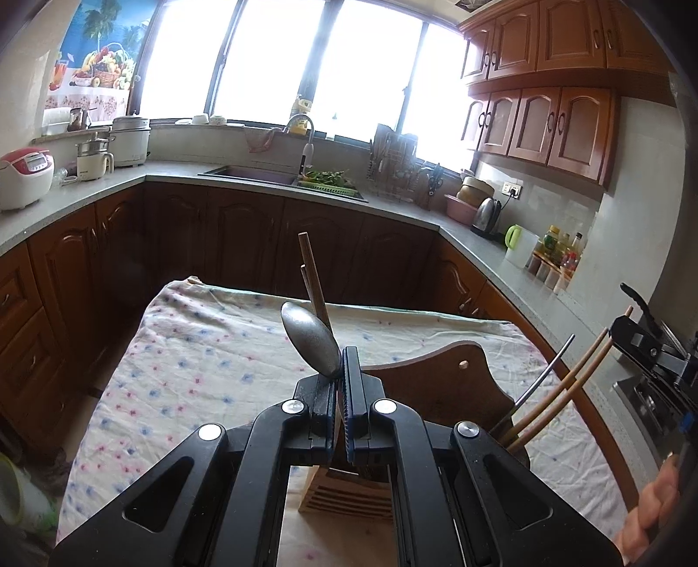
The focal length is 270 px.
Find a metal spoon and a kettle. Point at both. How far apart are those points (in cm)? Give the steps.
Metal spoon: pixel (313, 341), depth ≈ 9.2 cm
Kettle: pixel (485, 219), depth ≈ 124.1 cm
Offset across the image ≈ 88.5 cm
Depth offset = 124.1 - 9.2 = 114.9 cm
Distance = √(offset across the image² + depth offset²) = √(88.5² + 114.9²) = 145.0 cm
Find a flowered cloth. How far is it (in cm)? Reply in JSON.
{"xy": [209, 353], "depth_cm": 31.9}
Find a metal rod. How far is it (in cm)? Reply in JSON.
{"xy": [519, 402], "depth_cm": 15.8}
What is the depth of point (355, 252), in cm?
122.8
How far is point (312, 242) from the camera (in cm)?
119.4
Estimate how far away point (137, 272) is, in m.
1.091
